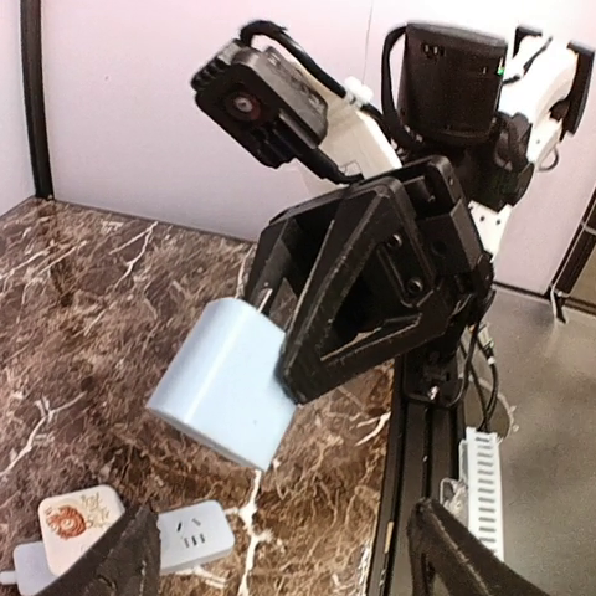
If I slice the image with a vertical cut through the gripper, which piece, right or left, would not contain the plug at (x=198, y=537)?
1. left
2. right
2.
When handing tools across in bottom-to-top image order, which of the plug or the white cube adapter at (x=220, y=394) passes over first?
1. the plug
2. the white cube adapter
1.
If the camera may only move in a straight line, which of the white cube adapter or the plug is the longer trip to bump?
1. the plug
2. the white cube adapter
1.
If this image is rotated 90 degrees clockwise, would the plug end up above or below the gripper?
1. below
2. above
2.
Reading the photo as a north-up map, which of the white cube adapter or the plug would you reach first when walking in from its southern edge?
1. the white cube adapter
2. the plug
2.
